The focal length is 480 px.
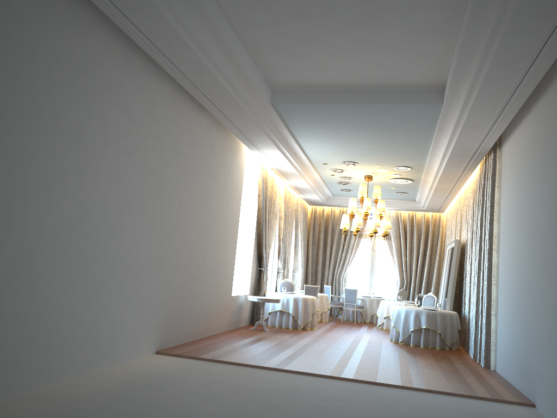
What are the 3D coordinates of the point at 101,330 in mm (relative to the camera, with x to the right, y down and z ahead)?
(-2216, 1519, 6056)

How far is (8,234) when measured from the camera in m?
4.51

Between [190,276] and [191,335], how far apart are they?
1127 millimetres

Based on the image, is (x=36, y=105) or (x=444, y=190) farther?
(x=444, y=190)

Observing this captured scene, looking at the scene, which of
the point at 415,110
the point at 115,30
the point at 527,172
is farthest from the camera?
the point at 415,110

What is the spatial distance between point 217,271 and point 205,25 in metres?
5.39

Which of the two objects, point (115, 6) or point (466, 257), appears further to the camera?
point (466, 257)

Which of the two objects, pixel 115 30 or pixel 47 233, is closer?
pixel 47 233

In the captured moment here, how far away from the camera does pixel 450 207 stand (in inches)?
647

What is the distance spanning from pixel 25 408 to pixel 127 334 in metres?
2.30

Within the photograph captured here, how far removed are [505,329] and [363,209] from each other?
5405 mm

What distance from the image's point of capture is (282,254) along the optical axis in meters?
14.8

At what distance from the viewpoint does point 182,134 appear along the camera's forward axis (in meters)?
7.97

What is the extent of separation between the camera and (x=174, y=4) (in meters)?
5.31

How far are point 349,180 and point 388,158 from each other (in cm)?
310

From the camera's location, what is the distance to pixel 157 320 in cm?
749

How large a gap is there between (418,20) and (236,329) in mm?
7844

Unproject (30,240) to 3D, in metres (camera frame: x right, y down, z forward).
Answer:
(-2.46, 0.31, 4.78)

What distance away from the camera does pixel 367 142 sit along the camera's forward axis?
408 inches

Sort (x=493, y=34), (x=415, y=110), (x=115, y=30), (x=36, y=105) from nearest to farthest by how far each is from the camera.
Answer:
(x=36, y=105) → (x=493, y=34) → (x=115, y=30) → (x=415, y=110)

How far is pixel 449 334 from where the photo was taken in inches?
432

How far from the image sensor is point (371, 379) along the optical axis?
22.6ft

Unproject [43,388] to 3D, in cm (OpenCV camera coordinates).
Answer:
(-245, 187, 503)
